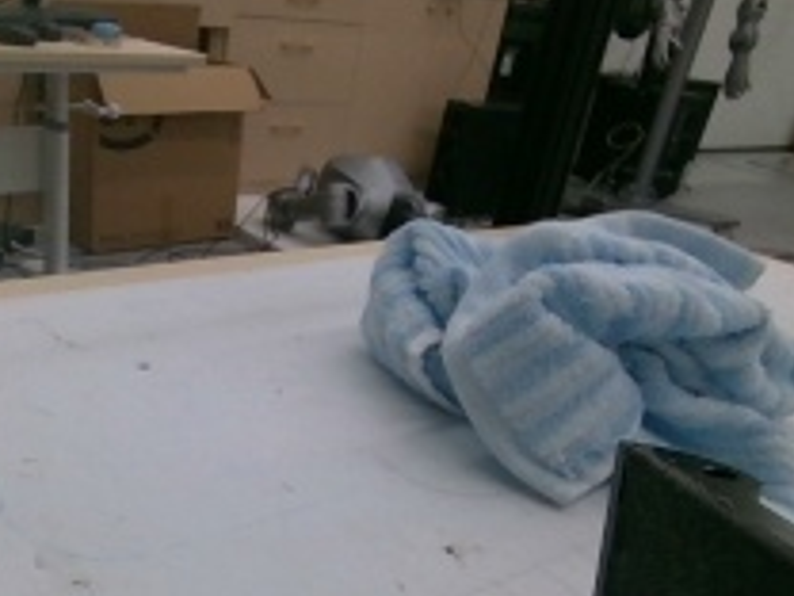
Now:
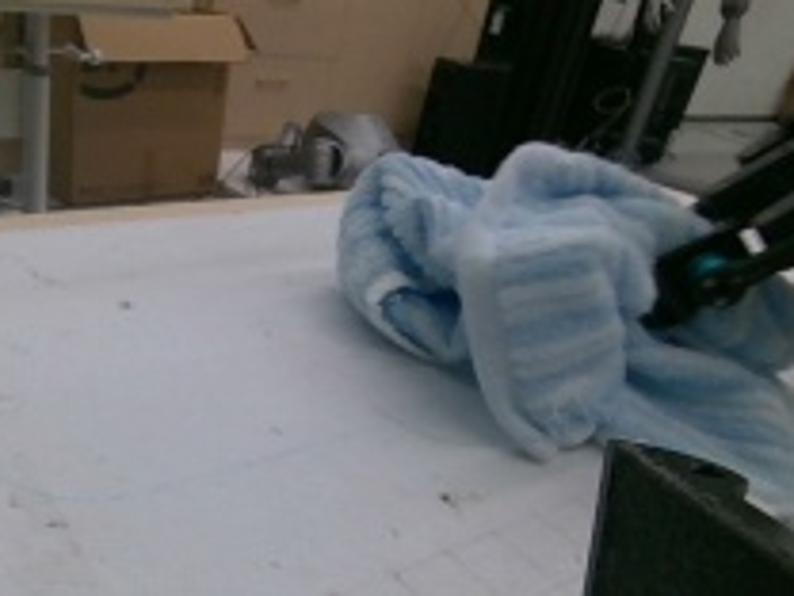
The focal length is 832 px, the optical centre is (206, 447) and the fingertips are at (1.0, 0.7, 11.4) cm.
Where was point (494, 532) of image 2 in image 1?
[497, 583]
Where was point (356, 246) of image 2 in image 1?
[395, 302]
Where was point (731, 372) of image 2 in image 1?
[745, 418]
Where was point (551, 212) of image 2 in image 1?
[564, 274]
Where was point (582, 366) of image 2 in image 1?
[586, 408]
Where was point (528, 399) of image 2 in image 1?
[535, 444]
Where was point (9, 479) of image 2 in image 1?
[35, 540]
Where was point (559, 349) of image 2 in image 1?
[561, 401]
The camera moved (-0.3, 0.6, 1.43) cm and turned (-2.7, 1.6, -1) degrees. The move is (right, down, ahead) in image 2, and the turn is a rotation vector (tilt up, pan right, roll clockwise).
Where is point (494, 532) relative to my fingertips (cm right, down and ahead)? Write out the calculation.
Same point in image 1: (497, 583)
Lens distortion: small
Corrected for the turn = (497, 583) rotated by (2.7, -1.6, 1) degrees = (467, 547)
Parallax in x = 467 - 494 = -27 px
Pixels from centre = 467 - 206 = 261 px
Depth = (focal length * move right - pixels from centre * move ahead) / parallax = (832 * (-0.3) - 261 * 1.43) / (-27) = (-249.6 - 373.23) / (-27) = -622.83 / (-27) = 23.1 cm
Right of the camera = (x - centre x) * depth / focal length = (494 - 206) * 23.1 / 832 = 8.0 cm
Down from the camera = (y - centre y) * depth / focal length = (532 - 447) * 23.1 / 832 = 2.4 cm
Offset = (right, down, depth) - fingertips = (8.0, 2.4, 23.1) - (1.0, 0.7, 11.4) = (7.0, 1.7, 11.7) cm
Would closing now pinch that exact spot? no
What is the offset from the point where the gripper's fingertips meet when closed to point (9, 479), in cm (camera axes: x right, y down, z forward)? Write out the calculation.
Same point in image 1: (35, 540)
Lens distortion: small
Corrected for the turn = (35, 540) rotated by (2.7, -1.6, 1) degrees = (10, 498)
Parallax in y = 498 - 479 = 19 px
Pixels from centre = 498 - 447 = 51 px
Depth = (focal length * move down - pixels from centre * move ahead) / parallax = (832 * 0.6 - 51 * 1.43) / 19 = (499.2 - 72.93) / 19 = 426.27 / 19 = 22.4 cm
Right of the camera = (x - centre x) * depth / focal length = (9 - 206) * 22.4 / 832 = -5.3 cm
Down from the camera = (y - centre y) * depth / focal length = (479 - 447) * 22.4 / 832 = 0.9 cm
Offset = (right, down, depth) - fingertips = (-5.3, 0.9, 22.4) - (1.0, 0.7, 11.4) = (-6.3, 0.2, 11.0) cm
Would closing now pinch that exact spot? no
